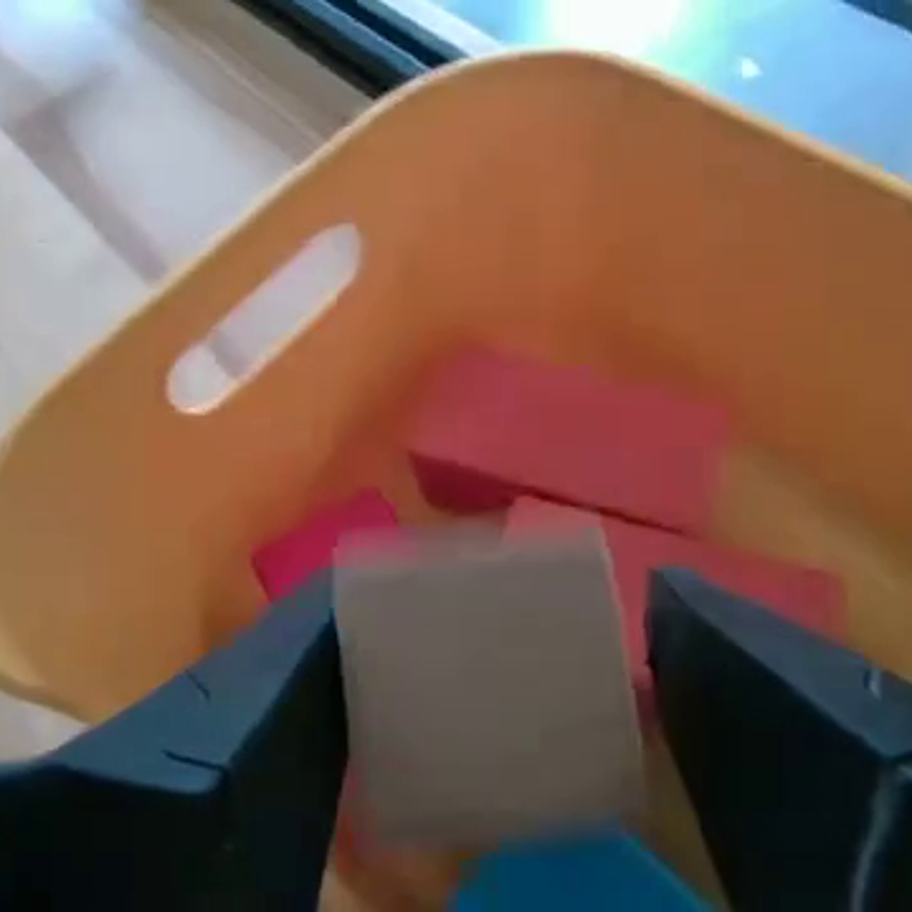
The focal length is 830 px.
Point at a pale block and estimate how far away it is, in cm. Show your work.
Position in the image: (490, 665)
Opposite edges: (345, 701), (630, 673)
Size in the image = √((630 - 345)² + (701 - 673)²) = 286 px
Physical size ≈ 3.0 cm
Depth = focal length × physical size / size in the image = 830 × 3.0 / 286 = 8.7 cm
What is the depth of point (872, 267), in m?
0.134
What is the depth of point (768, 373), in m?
0.165
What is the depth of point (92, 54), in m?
0.308
